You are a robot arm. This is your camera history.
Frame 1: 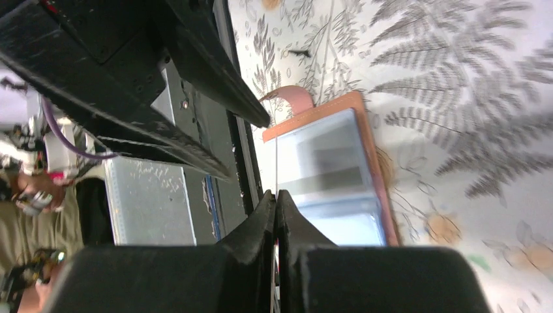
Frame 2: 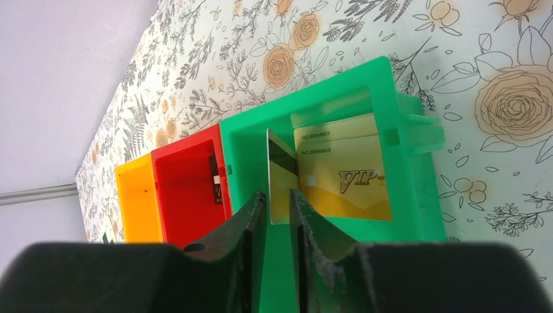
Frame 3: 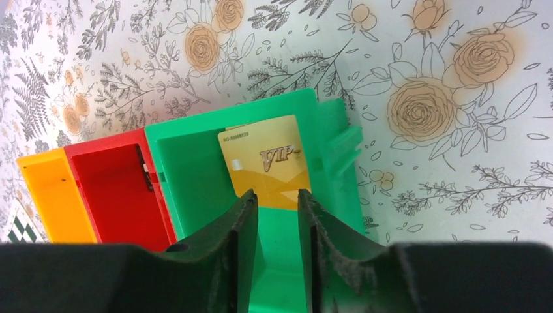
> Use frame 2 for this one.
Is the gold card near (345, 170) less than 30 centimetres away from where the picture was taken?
Yes.
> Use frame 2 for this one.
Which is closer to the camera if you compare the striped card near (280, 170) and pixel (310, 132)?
The striped card near (280, 170).
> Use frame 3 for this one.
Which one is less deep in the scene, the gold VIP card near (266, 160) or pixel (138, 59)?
The gold VIP card near (266, 160).
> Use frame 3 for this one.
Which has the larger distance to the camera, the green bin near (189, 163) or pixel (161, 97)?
Pixel (161, 97).
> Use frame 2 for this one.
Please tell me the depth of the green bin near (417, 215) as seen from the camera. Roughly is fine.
Around 12 centimetres.
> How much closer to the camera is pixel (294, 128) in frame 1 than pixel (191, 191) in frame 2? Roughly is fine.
6 centimetres.
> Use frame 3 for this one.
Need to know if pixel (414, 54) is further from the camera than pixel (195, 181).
No.
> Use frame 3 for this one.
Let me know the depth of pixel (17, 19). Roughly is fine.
Around 38 centimetres.
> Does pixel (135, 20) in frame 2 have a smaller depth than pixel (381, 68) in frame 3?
No.
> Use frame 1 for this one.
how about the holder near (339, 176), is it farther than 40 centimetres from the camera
No.
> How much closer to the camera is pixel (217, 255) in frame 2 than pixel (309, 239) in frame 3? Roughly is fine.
3 centimetres.
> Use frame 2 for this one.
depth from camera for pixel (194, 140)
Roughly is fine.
Around 22 centimetres.
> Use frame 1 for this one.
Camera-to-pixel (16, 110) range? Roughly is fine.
Around 231 centimetres.
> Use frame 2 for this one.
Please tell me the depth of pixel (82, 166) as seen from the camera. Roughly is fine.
Around 79 centimetres.
